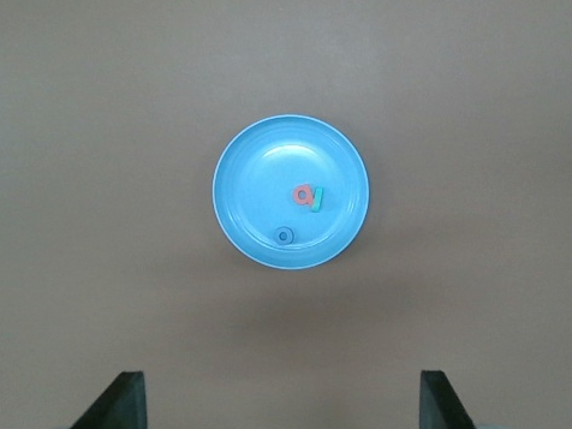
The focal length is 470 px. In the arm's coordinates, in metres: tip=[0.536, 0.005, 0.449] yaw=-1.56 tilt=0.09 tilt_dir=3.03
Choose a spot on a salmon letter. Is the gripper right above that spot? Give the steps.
Salmon letter: pixel (305, 196)
Where the gripper would land: (309, 191)
Gap right in the image ~ -0.005 m
Gap up in the image ~ -0.007 m
Image right, in the arm's axes = (cos(yaw), sin(yaw)) = (cos(-1.56), sin(-1.56)) = (0.011, -1.000)
Image up, in the arm's axes = (-sin(yaw), cos(yaw)) = (1.000, 0.011)
Move = gap right * image right + gap up * image up = -0.005 * (0.011, -1.000) + (-0.007) * (1.000, 0.011) = (-0.007, 0.005) m
Target = tip + move = (0.536, 0.005) + (-0.007, 0.005) = (0.529, 0.010) m
Length of the move = sqrt((-0.007)**2 + 0.005**2) = 0.009 m
Lined up (within 0.02 m)? 0.009 < 0.02, so yes
